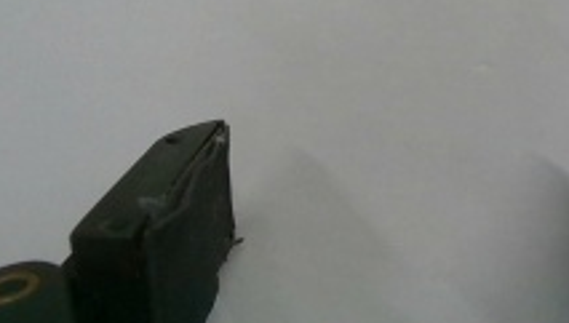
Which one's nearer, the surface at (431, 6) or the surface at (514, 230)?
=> the surface at (514, 230)
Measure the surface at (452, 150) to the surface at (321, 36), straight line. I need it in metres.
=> 0.040 meters
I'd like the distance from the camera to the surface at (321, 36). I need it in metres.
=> 0.131 meters
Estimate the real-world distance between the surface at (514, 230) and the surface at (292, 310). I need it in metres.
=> 0.044 meters
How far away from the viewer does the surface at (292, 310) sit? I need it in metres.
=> 0.106 meters
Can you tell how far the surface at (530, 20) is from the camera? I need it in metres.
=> 0.126 meters
